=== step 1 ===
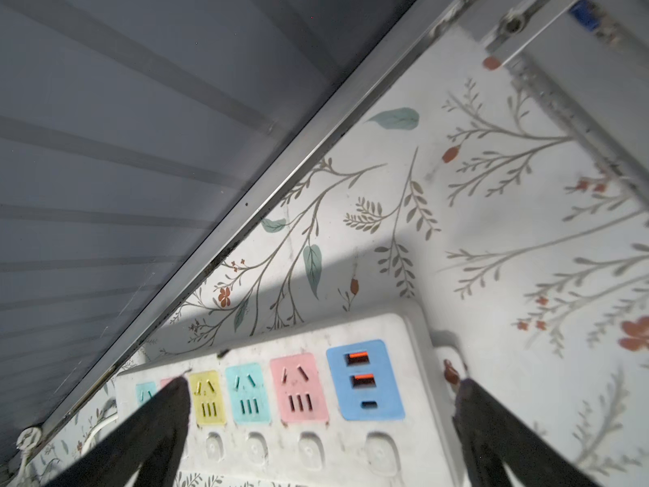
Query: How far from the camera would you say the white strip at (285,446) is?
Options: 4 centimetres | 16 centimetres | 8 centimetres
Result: 16 centimetres
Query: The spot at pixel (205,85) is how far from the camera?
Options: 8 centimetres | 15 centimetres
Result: 15 centimetres
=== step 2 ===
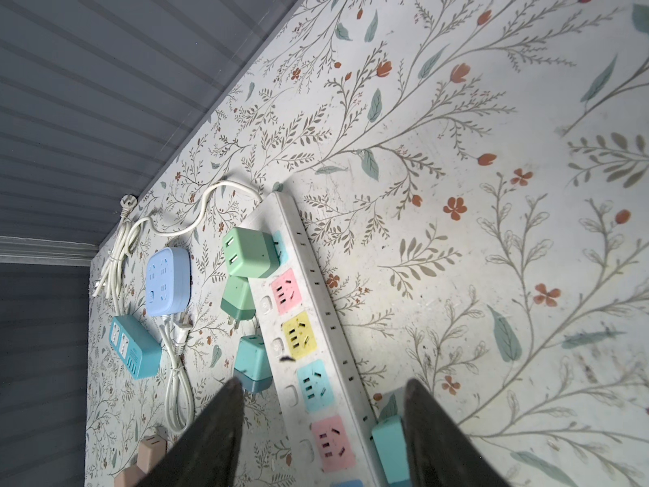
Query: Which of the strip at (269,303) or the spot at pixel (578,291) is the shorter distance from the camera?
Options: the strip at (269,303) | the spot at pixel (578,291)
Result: the spot at pixel (578,291)
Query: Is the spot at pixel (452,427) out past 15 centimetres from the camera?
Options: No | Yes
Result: No
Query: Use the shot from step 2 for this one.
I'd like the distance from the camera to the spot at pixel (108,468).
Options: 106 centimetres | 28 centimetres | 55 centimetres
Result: 55 centimetres
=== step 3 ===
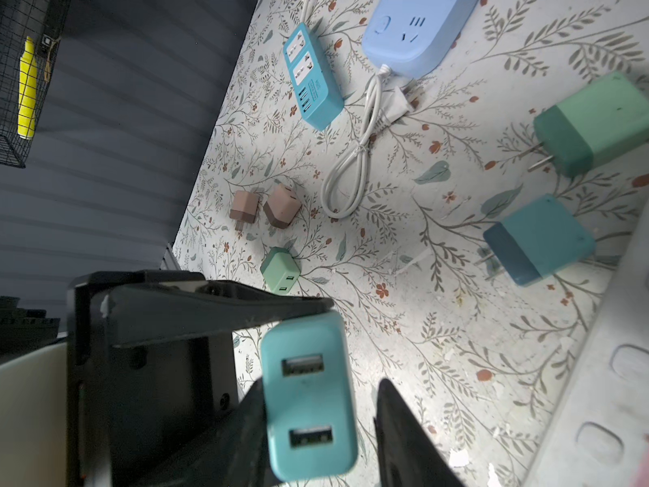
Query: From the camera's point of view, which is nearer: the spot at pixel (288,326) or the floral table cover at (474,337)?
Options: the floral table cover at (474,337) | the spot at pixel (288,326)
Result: the spot at pixel (288,326)
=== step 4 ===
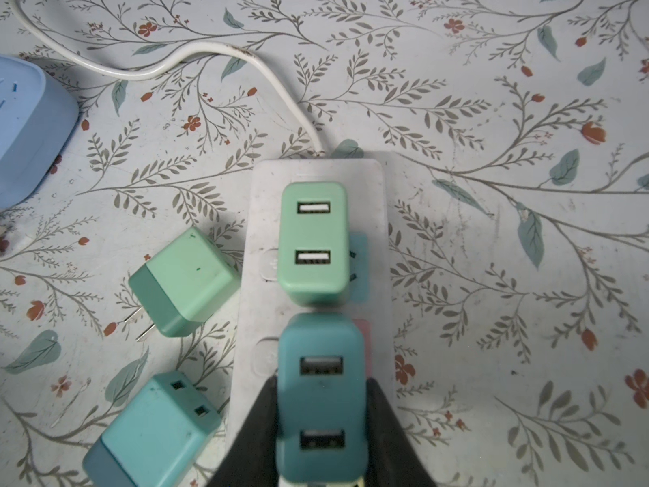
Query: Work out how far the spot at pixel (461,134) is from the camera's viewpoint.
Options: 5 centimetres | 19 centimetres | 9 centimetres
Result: 19 centimetres
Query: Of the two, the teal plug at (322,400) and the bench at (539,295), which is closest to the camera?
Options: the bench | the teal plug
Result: the teal plug
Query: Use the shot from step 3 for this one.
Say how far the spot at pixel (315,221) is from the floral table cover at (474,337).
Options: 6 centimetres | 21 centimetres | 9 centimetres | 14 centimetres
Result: 21 centimetres
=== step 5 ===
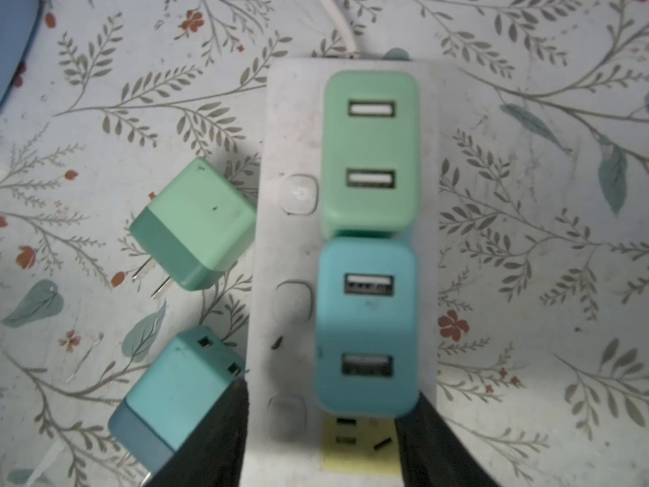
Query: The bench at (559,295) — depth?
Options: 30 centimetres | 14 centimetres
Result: 14 centimetres
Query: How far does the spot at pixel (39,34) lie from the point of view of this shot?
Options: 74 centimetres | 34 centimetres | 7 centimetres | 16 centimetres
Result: 16 centimetres
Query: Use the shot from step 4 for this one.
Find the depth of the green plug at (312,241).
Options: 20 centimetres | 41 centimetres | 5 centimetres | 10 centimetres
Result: 10 centimetres
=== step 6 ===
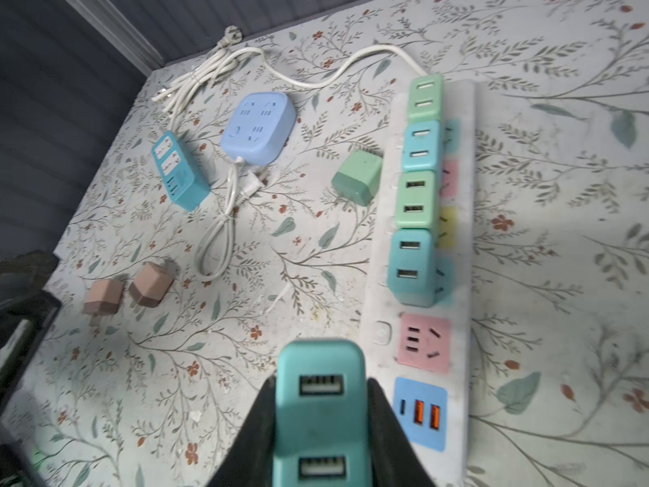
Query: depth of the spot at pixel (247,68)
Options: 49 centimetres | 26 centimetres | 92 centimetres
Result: 49 centimetres
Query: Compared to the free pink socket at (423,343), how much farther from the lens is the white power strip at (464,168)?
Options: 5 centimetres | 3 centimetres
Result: 3 centimetres
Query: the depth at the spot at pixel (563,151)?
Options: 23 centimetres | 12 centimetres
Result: 23 centimetres
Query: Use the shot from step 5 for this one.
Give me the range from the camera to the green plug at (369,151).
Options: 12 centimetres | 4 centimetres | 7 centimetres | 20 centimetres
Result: 7 centimetres
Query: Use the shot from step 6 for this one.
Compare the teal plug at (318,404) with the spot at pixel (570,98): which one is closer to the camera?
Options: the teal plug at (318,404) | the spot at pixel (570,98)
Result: the teal plug at (318,404)
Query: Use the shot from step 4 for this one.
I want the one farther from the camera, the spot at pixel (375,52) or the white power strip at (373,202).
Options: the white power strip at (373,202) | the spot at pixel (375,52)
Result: the spot at pixel (375,52)
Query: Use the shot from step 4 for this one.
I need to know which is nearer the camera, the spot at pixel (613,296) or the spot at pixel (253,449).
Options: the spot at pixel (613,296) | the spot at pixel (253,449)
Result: the spot at pixel (253,449)
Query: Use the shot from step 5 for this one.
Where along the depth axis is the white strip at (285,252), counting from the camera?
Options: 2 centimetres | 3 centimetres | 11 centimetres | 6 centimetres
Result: 11 centimetres
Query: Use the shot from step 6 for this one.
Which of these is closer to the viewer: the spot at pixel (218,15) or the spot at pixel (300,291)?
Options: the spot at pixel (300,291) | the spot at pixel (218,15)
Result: the spot at pixel (300,291)
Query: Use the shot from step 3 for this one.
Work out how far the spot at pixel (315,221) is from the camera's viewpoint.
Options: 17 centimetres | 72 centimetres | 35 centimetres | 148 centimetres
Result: 35 centimetres
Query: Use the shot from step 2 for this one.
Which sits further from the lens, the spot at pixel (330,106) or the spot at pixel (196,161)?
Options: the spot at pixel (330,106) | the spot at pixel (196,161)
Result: the spot at pixel (196,161)
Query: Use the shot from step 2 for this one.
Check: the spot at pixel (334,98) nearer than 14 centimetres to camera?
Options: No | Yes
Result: No
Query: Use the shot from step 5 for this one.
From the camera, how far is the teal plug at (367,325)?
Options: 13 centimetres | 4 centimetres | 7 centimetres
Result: 7 centimetres
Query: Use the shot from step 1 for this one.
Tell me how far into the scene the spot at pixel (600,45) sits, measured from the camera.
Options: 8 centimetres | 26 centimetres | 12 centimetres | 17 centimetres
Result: 12 centimetres
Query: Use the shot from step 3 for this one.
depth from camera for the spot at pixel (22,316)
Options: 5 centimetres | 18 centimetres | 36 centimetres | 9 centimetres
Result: 18 centimetres
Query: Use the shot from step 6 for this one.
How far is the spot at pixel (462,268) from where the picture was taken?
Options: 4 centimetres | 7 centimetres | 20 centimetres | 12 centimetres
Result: 20 centimetres
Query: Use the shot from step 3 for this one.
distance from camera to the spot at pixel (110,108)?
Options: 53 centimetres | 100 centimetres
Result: 53 centimetres
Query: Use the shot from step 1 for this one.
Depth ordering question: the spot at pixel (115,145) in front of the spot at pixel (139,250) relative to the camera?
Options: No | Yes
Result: Yes
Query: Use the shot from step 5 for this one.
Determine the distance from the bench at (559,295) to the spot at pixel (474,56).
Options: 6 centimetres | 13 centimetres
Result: 13 centimetres
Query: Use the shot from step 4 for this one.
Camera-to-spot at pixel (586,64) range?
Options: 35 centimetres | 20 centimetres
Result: 20 centimetres
